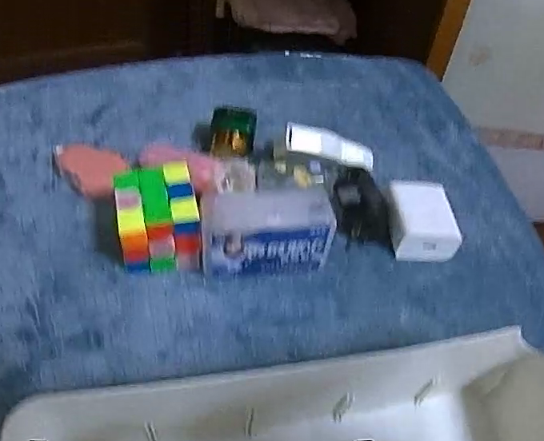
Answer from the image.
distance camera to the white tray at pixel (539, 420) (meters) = 0.258
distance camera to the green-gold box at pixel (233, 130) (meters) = 0.408
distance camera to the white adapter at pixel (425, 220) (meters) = 0.371
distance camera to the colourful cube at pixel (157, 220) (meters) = 0.312
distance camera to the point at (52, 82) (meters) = 0.482
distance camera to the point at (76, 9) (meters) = 1.229
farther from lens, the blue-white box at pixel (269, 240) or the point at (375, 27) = point at (375, 27)
